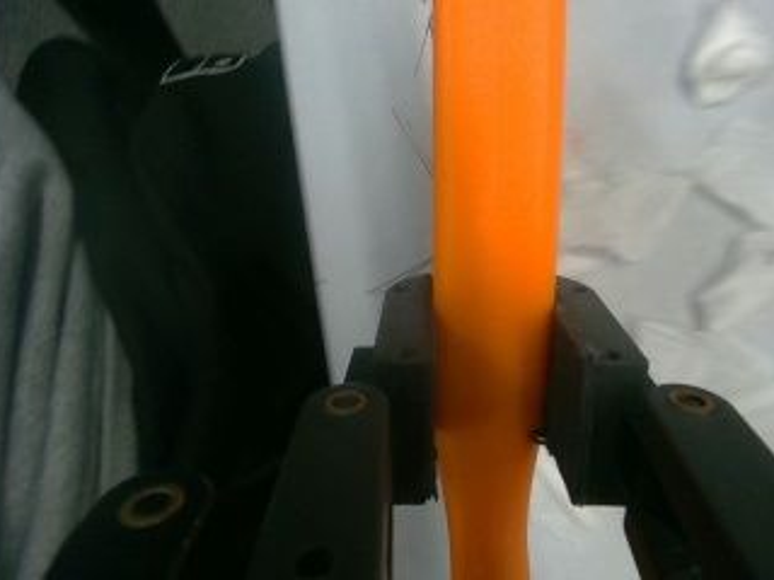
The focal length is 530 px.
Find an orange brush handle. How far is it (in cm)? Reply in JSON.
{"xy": [499, 42], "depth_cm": 8.2}
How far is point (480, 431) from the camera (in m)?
0.095
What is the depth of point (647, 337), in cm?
18.1
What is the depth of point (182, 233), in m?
0.289
